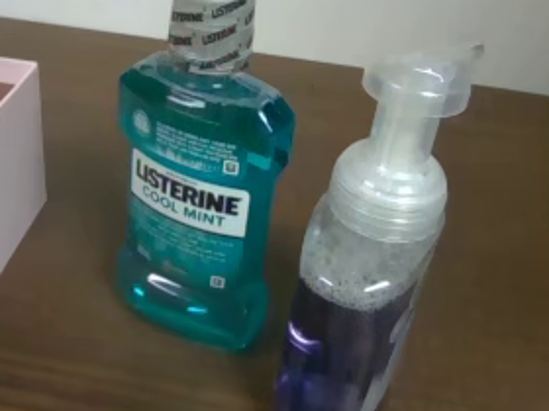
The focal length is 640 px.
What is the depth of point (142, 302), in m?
0.307
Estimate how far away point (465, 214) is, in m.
0.434
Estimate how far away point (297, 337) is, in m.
0.238
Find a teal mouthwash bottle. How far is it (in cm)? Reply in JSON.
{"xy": [206, 120], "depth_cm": 24.4}
